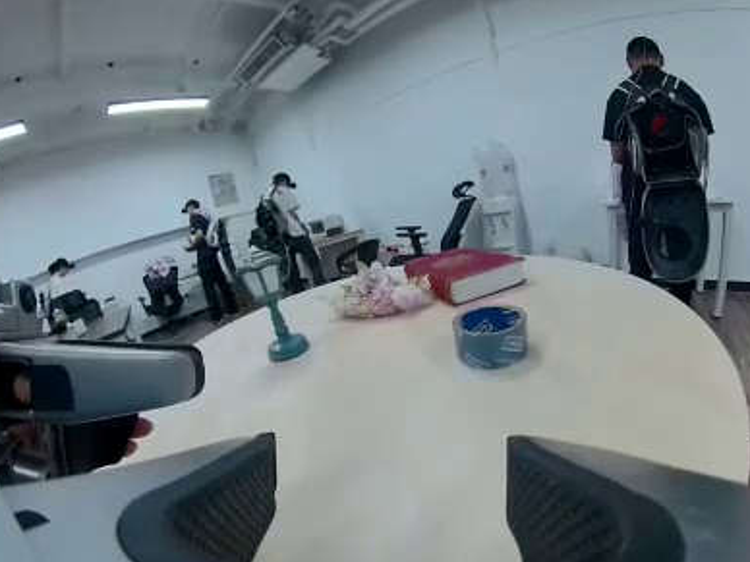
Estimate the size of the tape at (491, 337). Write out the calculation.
Actual size ≈ 8.4 cm
Edges: (455, 337), (526, 337)
Apparent size = 526 − 455 = 71 px
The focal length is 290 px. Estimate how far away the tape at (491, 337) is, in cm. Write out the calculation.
Distance from the camera = focal length × actual size / apparent size = 290 × 8.4 / 71 = 34.3 cm
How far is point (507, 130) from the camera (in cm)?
231.7
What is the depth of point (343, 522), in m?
0.185
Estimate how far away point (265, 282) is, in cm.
45.4
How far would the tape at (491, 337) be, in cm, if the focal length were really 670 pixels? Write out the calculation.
Distance from the camera = focal length × actual size / apparent size = 670 × 8.4 / 71 = 79.3 cm
